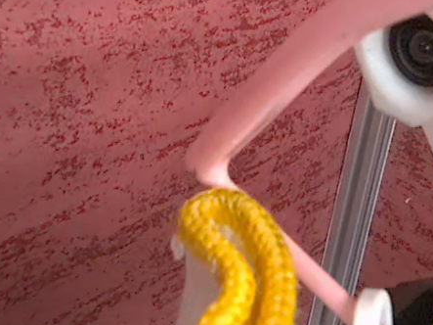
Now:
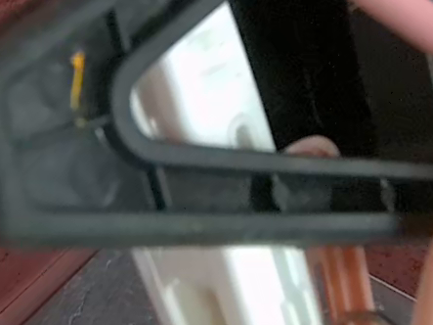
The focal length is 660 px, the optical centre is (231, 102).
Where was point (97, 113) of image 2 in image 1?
moved
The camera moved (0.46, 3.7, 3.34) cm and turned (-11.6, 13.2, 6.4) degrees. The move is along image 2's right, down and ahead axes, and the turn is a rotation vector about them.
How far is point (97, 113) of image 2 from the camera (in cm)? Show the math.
Match in image 1: it moved, so can't triangulate
Depth ≈ 6.3 cm
